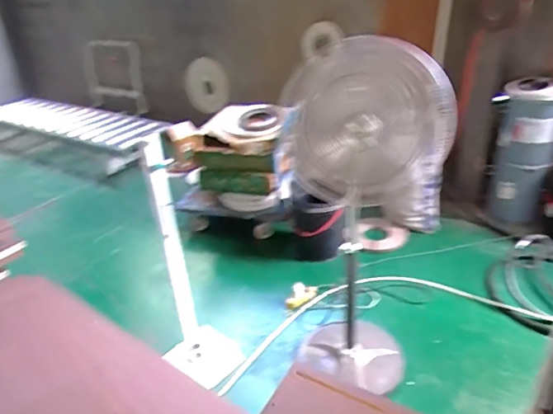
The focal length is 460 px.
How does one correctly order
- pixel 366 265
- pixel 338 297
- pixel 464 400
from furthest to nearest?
pixel 366 265
pixel 338 297
pixel 464 400

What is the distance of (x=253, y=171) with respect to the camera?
2.434m

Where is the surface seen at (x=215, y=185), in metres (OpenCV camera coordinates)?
(-0.337, -0.117, 2.579)

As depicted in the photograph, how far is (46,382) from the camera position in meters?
0.895

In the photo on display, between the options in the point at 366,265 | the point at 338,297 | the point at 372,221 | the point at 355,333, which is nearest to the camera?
the point at 355,333

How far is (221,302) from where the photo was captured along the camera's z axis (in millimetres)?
2567

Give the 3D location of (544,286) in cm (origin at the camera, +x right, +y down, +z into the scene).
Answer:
(128.9, 38.3, 223.5)

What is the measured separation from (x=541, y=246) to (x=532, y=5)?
1.275m

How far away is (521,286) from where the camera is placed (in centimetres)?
224.5

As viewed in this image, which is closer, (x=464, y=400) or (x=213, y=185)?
(x=464, y=400)

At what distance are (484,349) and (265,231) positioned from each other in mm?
1294

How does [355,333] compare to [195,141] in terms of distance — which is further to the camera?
[195,141]

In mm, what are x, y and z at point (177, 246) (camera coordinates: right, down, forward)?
(-356, 140, 1662)

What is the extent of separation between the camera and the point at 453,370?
189.2 centimetres

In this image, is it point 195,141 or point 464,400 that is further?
point 195,141

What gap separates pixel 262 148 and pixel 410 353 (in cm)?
117.9

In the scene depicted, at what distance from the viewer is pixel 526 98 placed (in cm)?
252.4

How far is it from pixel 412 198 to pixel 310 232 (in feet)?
2.310

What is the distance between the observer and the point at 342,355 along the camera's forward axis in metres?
1.905

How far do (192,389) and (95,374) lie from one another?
199mm

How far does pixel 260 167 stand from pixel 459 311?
4.004ft

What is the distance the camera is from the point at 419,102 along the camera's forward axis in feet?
4.821

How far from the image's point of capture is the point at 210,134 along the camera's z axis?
2538mm
